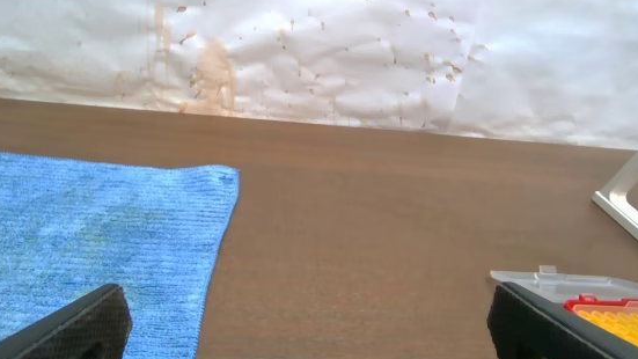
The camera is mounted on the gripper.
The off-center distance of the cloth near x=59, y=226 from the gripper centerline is 24.2 centimeters to the left.
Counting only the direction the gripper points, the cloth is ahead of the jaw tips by 20.6 centimeters.
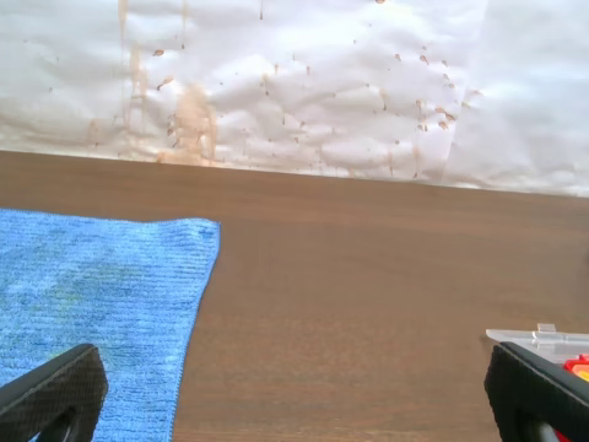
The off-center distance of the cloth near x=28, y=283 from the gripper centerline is 24.5 centimeters to the left.
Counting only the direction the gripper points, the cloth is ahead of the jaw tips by 20.6 centimeters.
